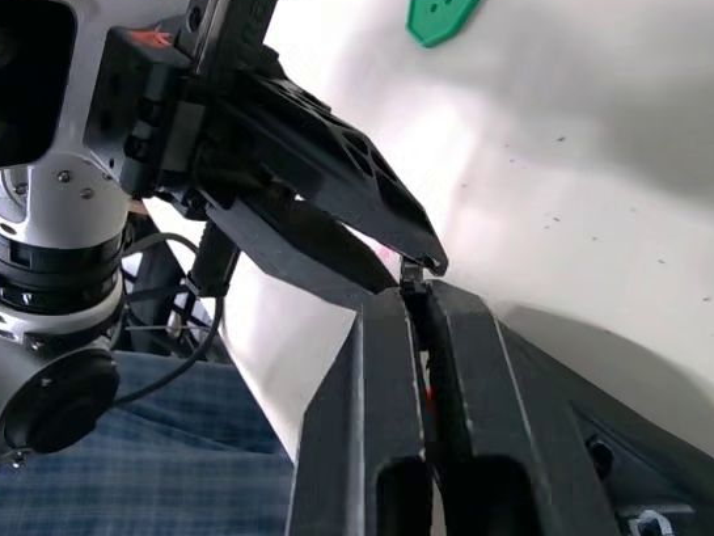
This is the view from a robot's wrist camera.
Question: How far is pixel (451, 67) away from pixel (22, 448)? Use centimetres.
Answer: It comes to 29.6 centimetres.

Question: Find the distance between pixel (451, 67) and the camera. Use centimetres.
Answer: The depth is 24.2 centimetres.

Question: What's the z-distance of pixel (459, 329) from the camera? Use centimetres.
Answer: The depth is 7.3 centimetres.

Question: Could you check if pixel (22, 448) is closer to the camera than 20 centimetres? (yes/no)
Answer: No.

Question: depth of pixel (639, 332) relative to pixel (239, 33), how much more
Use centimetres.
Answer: 2.7 centimetres.

